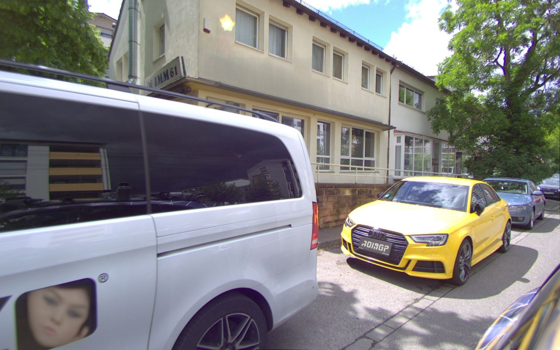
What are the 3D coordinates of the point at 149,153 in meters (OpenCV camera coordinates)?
(-0.68, -0.09, 1.56)

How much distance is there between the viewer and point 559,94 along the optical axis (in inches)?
721

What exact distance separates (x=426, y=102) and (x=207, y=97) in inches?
783

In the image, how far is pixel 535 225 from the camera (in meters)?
8.07

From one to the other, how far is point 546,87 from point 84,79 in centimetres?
2509

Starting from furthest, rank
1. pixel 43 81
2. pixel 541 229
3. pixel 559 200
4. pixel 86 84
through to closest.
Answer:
pixel 559 200 > pixel 541 229 > pixel 86 84 > pixel 43 81

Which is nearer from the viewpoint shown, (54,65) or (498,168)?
(54,65)

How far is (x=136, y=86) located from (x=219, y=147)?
56 cm

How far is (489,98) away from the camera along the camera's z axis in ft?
49.9

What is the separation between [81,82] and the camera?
4.70 ft

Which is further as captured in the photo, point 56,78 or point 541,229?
point 541,229

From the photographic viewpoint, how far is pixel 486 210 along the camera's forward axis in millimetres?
4310

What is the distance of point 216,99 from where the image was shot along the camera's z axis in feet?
6.26

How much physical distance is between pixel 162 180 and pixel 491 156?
18.7 m

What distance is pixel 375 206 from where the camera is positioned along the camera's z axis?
477cm

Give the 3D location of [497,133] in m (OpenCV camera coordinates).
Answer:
(13.57, -2.27, 17.78)

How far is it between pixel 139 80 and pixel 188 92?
0.93 feet

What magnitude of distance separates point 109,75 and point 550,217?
13896 mm

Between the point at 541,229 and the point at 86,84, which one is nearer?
the point at 86,84

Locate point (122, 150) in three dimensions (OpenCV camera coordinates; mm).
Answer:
(-732, -99, 1377)

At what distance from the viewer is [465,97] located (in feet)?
60.3

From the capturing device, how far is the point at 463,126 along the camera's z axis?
63.9ft

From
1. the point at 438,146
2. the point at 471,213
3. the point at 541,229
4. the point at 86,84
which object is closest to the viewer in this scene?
the point at 86,84
